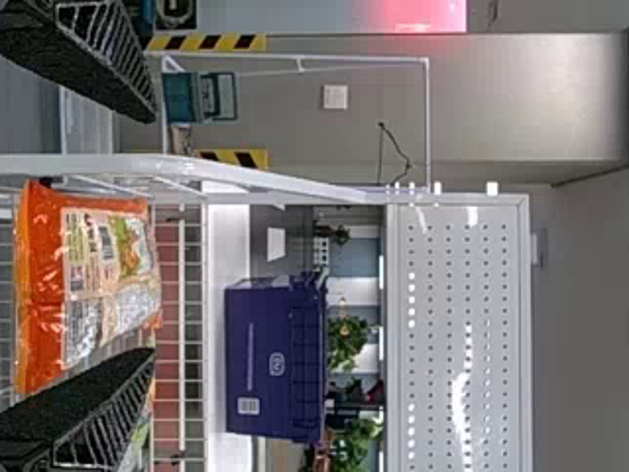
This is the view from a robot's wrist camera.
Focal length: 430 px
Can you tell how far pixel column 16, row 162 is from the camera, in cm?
33
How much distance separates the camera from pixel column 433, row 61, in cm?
225
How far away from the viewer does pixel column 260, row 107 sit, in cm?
231
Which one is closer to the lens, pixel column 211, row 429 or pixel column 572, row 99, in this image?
pixel column 211, row 429
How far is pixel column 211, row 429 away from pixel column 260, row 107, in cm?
163
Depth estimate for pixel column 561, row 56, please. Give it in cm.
219
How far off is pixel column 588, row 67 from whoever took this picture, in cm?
217
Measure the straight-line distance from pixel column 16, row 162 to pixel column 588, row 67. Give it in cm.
262
